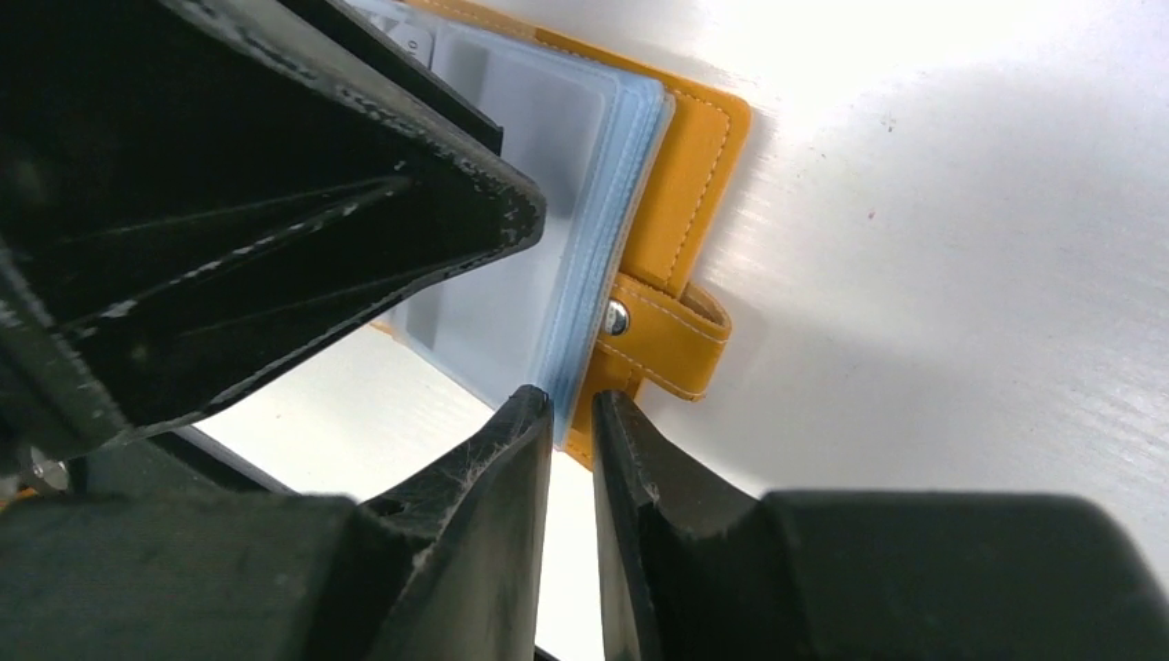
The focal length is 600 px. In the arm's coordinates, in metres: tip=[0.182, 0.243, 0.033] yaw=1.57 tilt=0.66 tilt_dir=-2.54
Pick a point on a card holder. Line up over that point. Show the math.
Card holder: pixel (667, 350)
Going straight down, the gripper lands at: (582, 388)
Error right in the picture ~ 0.022 m
Error up in the picture ~ 0.013 m
Picture right, in the arm's axes = (cos(yaw), sin(yaw)) = (cos(1.57), sin(1.57)) = (0.001, 1.000)
Picture up, in the arm's axes = (-sin(yaw), cos(yaw)) = (-1.000, 0.001)
Move = error right * picture right + error up * picture up = 0.022 * (0.001, 1.000) + 0.013 * (-1.000, 0.001) = (-0.013, 0.022) m
Goal = tip + move = (0.182, 0.243) + (-0.013, 0.022) = (0.169, 0.265) m
Length of the move = sqrt((-0.013)**2 + 0.022**2) = 0.026 m
Already lined up (within 0.02 m)? 0.026 >= 0.02, so no
